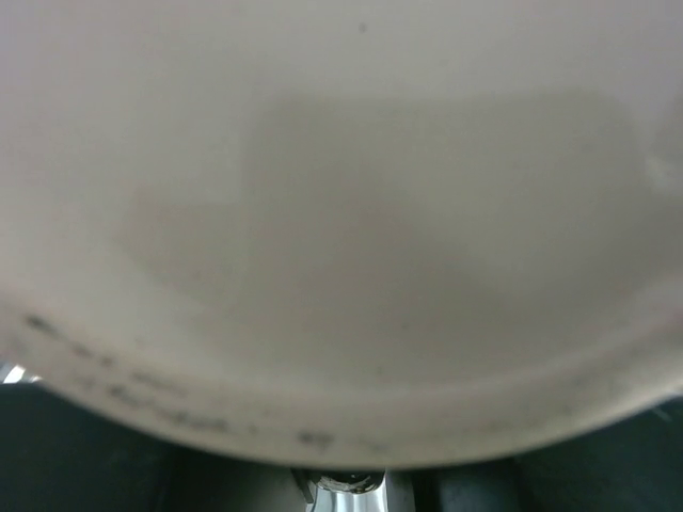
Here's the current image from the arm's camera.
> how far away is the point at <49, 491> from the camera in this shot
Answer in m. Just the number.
0.029
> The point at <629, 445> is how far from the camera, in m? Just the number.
0.031
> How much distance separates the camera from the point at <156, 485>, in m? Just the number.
0.030
